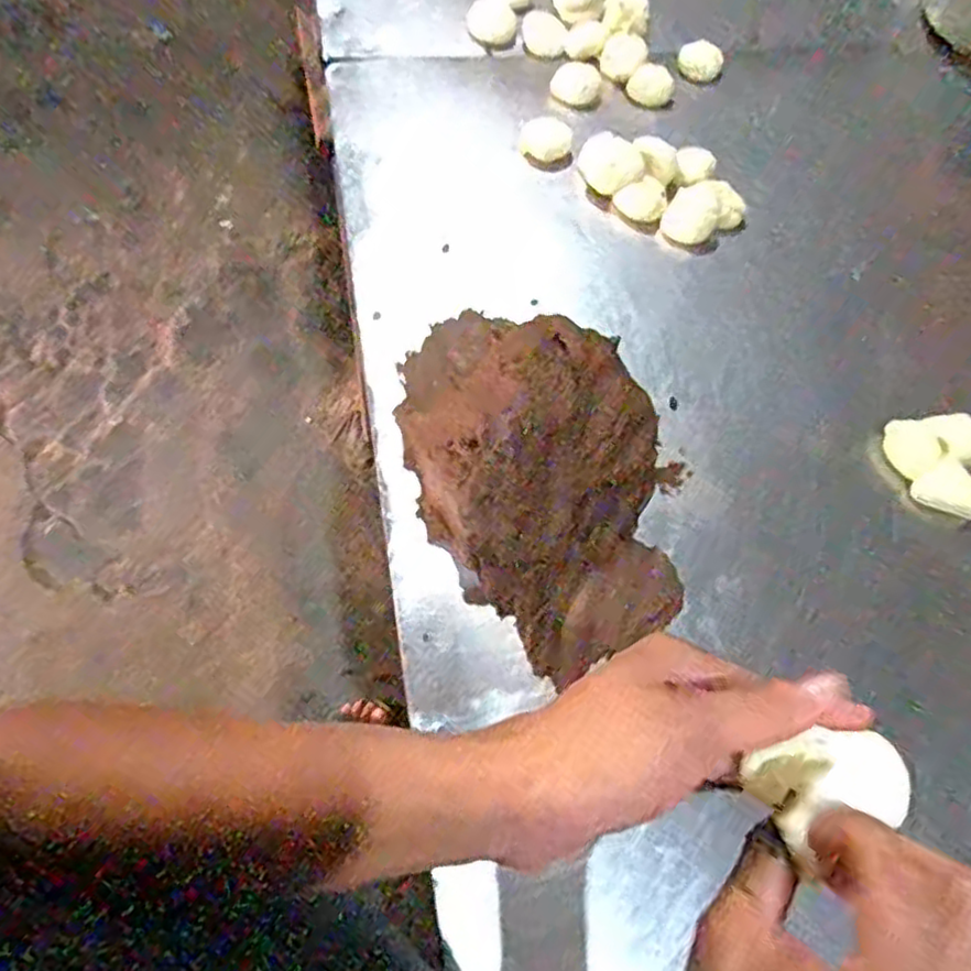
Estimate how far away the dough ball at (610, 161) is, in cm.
85.2
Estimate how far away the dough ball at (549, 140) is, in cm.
87.4
